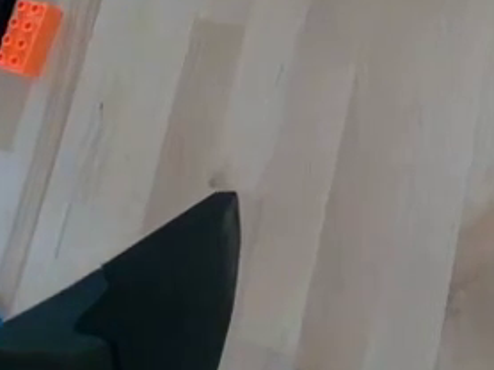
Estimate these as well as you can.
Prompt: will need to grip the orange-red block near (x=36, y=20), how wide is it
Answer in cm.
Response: 3.8 centimetres

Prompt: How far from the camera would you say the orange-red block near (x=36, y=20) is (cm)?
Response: 49.1 centimetres

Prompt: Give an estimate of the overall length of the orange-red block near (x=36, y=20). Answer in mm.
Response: 63 millimetres

